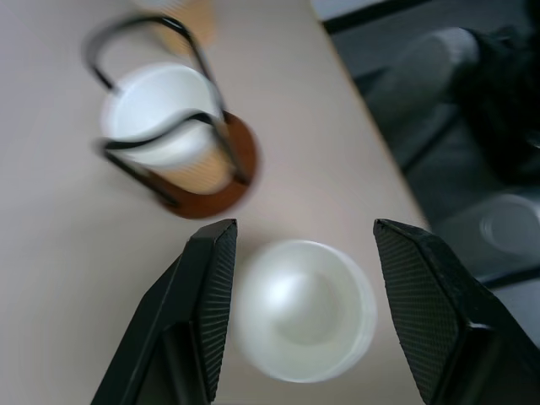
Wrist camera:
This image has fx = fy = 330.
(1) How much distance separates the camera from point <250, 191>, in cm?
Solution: Estimated at 30.0cm.
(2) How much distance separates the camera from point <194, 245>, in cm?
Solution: Estimated at 7.6cm.
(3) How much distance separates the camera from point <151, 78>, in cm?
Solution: Estimated at 23.1cm.
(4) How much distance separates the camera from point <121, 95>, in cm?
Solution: Estimated at 22.7cm.
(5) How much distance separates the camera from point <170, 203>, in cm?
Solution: Estimated at 29.7cm.
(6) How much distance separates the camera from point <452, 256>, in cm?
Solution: Estimated at 7.2cm.
